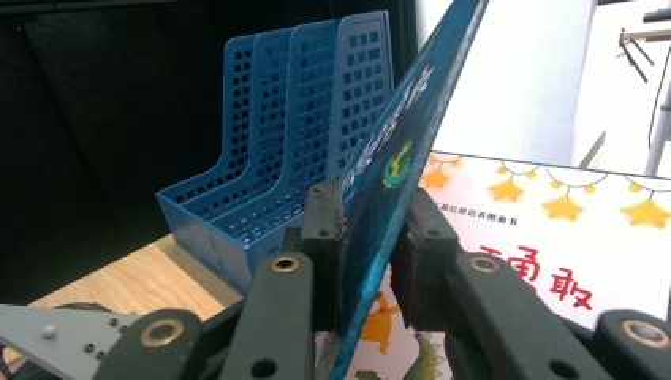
**Question:** What depth would a depth sensor at the camera report for point (x=342, y=328)?
**Answer:** From where the picture was taken, point (x=342, y=328) is about 0.077 m away.

**Question:** Point (x=516, y=21) is less than 2.6 m from camera, true? Answer yes or no.
**Answer:** Yes

**Question:** I'm trying to figure out how much farther back point (x=611, y=144) is than point (x=195, y=271). Any idea?
**Answer:** Seen from the camera, point (x=611, y=144) lies further off than point (x=195, y=271) by about 1.591 m.

**Question:** Work out how far point (x=203, y=84) is from point (x=342, y=328).
**Answer:** As the crow flies, point (x=203, y=84) to point (x=342, y=328) is 1.267 m.

**Question:** So which is further, point (x=203, y=84) or point (x=78, y=285)?
**Answer:** Of point (x=203, y=84) and point (x=78, y=285), the more remote from the camera is point (x=203, y=84).

**Question:** Using depth, how far is point (x=195, y=271) from point (x=162, y=49)?
**Answer:** The Euclidean distance from point (x=195, y=271) to point (x=162, y=49) measures 0.904 m.

**Question:** Estimate, in the real 3D scene, the distance from point (x=516, y=21) to point (x=78, y=285).
**Answer:** As the crow flies, point (x=516, y=21) to point (x=78, y=285) is 1.716 m.

